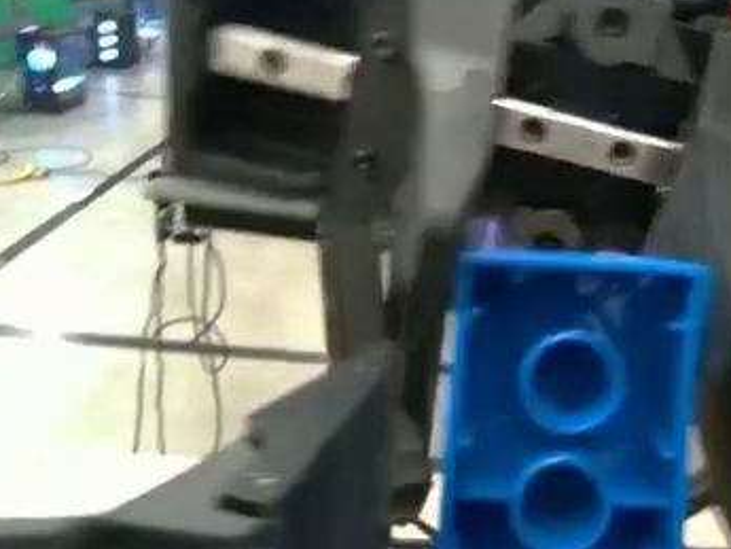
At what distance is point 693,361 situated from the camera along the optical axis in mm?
79

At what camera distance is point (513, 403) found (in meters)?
0.085

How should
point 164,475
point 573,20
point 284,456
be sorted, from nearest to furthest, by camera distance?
point 284,456, point 573,20, point 164,475

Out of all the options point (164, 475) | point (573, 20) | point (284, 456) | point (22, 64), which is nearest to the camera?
point (284, 456)

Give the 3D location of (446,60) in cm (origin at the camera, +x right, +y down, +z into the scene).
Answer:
(1.4, -3.7, 11.7)

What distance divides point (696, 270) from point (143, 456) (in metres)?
0.702

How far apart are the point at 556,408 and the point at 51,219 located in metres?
3.577

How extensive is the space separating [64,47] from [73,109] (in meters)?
0.396

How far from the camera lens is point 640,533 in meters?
0.085

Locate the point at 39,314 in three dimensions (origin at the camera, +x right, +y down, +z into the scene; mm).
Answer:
(-1100, 137, 2604)

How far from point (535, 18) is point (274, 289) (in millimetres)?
2782

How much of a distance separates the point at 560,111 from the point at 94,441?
6.798 feet

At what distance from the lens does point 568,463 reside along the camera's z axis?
0.270 ft

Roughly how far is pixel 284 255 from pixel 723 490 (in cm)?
314.7

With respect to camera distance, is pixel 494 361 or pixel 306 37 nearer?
pixel 494 361

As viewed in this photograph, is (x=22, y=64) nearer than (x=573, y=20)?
No

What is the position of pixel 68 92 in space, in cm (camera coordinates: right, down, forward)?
(-191.7, -120.8, 492.2)

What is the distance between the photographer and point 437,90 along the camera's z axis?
0.109 metres

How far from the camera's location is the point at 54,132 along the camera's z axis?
4.525 metres

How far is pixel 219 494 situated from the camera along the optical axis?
6.4cm

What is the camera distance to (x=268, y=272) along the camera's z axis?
9.972ft

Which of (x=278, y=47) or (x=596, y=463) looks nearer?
(x=596, y=463)

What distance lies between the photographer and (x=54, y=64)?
15.571ft
